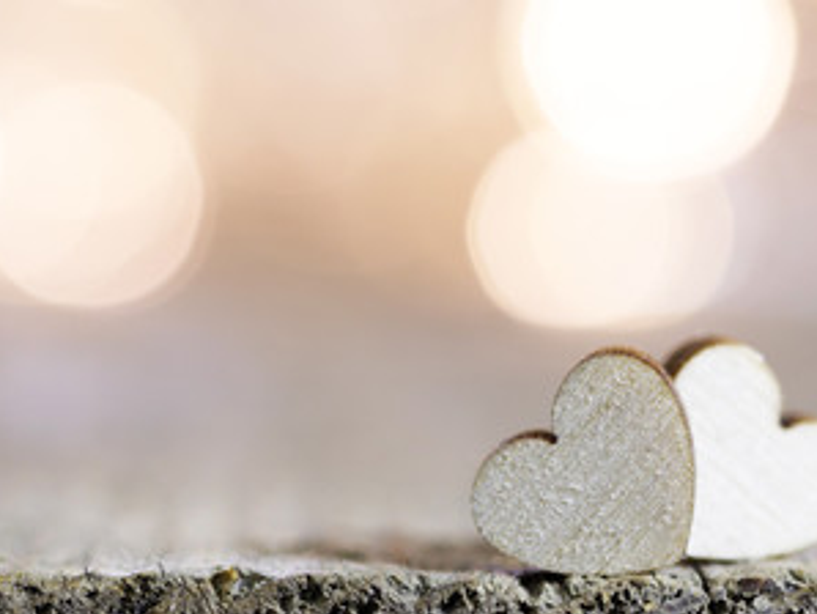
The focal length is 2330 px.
true width of the wooden heart near (596, 475) (centimetres) = 2.0
estimated depth of the white heart near (760, 459) (centimetres) = 21.5
the wooden heart near (596, 475) distance to camera (centimetres) = 20.7
